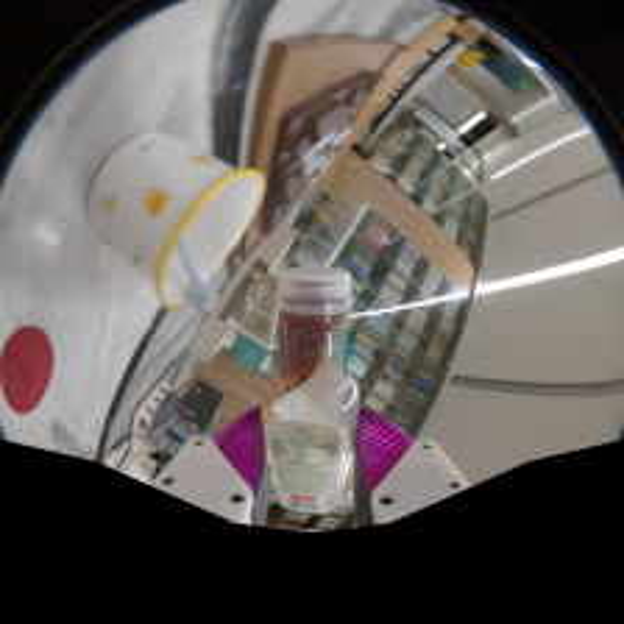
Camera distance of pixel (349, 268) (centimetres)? About 257.8 centimetres from the camera.
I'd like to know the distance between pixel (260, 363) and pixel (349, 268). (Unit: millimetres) Looks like 1347 millimetres.
